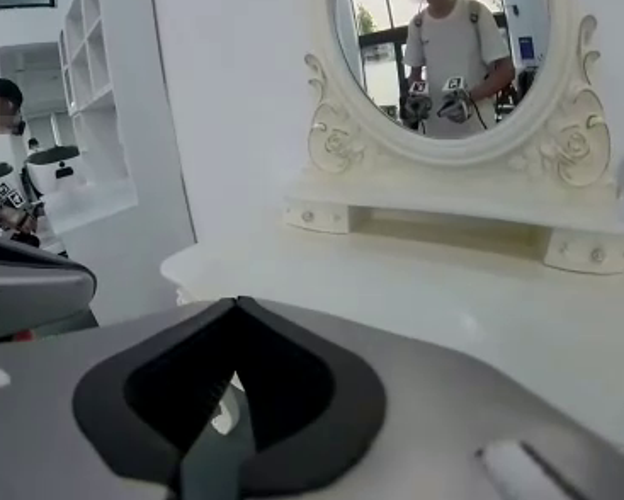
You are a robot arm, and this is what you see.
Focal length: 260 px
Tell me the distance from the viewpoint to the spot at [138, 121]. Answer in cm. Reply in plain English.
The z-distance from the camera to the spot at [138, 121] is 78 cm.
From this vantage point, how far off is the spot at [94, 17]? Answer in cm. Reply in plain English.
The camera sees the spot at [94, 17] at a depth of 56 cm.
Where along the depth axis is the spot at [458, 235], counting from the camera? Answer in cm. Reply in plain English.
Along the camera's viewing axis, the spot at [458, 235] is 53 cm out.
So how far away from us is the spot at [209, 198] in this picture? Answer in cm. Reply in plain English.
Along the camera's viewing axis, the spot at [209, 198] is 99 cm out.
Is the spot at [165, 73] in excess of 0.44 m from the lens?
Yes
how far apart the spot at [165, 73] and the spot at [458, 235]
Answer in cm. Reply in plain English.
A string stretched from the spot at [165, 73] to the spot at [458, 235] would measure 117 cm.
